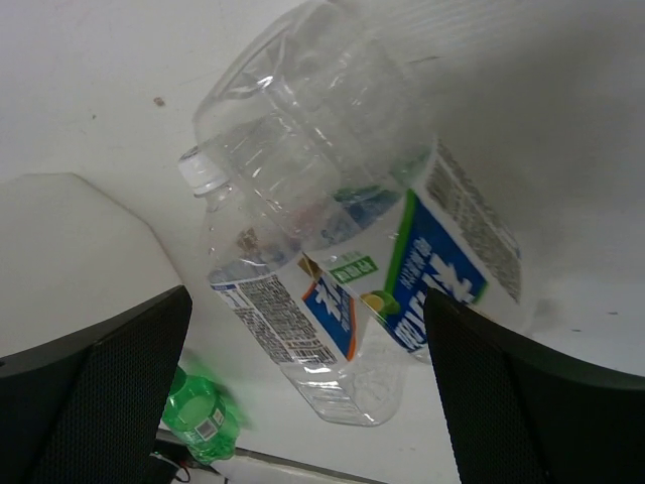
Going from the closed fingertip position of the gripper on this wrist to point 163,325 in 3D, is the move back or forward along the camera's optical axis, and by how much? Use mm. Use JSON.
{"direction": "back", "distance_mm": 26}

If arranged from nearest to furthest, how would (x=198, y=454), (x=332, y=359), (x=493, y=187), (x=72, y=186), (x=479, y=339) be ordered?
(x=479, y=339)
(x=493, y=187)
(x=332, y=359)
(x=72, y=186)
(x=198, y=454)

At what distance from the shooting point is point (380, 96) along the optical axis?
172mm

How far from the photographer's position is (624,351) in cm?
22.3

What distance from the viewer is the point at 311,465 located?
540mm

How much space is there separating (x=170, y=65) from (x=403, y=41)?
4.56 inches

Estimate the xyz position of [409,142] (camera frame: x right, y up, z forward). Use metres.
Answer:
(0.040, 0.049, 0.182)

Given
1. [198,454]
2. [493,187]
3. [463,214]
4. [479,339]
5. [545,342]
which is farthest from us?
[198,454]

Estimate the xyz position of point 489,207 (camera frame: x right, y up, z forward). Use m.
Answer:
(0.075, 0.018, 0.178)

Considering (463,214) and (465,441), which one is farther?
(463,214)

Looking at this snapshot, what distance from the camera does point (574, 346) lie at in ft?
0.763

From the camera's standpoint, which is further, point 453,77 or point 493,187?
point 493,187

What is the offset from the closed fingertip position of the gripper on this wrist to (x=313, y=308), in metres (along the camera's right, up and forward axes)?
(0.002, -0.013, 0.045)

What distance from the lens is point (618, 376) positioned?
0.069 meters

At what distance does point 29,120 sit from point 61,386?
25.6cm

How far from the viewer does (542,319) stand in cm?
22.7

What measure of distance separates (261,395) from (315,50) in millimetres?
366

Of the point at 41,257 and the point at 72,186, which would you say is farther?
the point at 72,186

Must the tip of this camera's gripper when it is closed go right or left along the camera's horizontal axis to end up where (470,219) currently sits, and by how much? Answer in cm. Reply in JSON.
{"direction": "right", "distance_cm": 6.4}

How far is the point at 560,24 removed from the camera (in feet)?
0.444

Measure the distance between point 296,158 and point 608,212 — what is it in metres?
0.148

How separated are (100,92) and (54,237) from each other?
0.322ft

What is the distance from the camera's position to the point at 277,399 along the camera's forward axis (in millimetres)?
425

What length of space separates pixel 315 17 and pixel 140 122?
0.125 metres

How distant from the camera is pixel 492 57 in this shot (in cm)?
14.9

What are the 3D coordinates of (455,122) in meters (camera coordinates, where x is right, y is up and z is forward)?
(0.057, 0.054, 0.169)

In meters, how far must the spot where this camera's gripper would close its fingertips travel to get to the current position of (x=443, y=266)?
0.052
